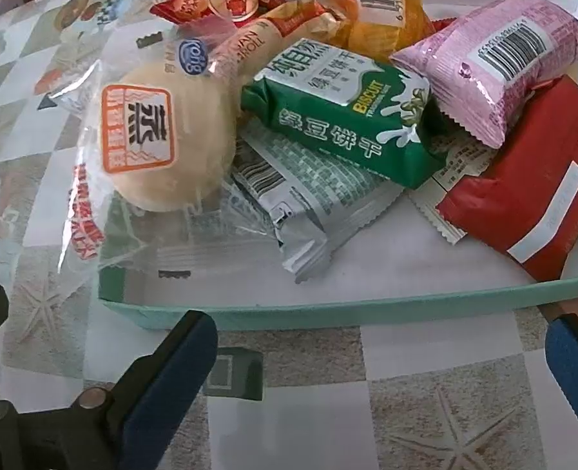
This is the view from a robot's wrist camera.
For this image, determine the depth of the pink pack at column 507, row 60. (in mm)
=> 125 millimetres
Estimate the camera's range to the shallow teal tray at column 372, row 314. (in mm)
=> 134 millimetres
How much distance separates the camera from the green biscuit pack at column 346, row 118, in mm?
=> 127 millimetres
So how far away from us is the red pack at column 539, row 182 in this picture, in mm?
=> 120 millimetres
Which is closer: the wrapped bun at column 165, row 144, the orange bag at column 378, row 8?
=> The wrapped bun
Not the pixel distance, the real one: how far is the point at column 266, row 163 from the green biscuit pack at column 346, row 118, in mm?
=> 38 millimetres
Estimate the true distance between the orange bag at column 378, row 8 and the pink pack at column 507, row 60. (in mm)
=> 69 millimetres
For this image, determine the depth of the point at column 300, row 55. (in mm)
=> 144 millimetres
